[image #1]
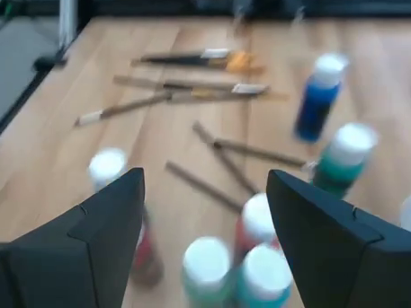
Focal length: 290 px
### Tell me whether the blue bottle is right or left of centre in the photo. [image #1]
Right

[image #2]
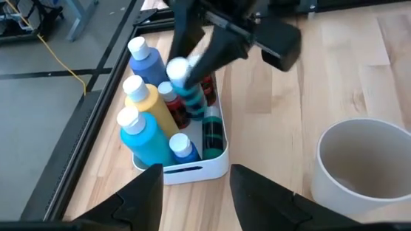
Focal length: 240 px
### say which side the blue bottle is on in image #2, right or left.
Left

